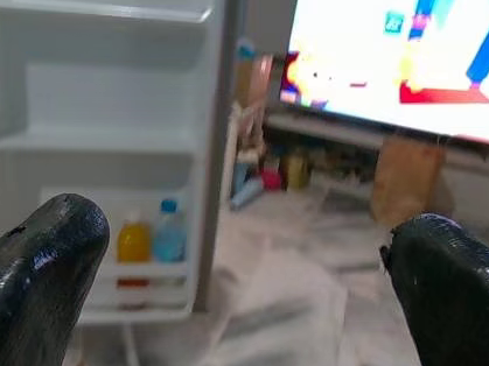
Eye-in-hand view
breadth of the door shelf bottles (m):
0.061
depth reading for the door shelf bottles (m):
0.851
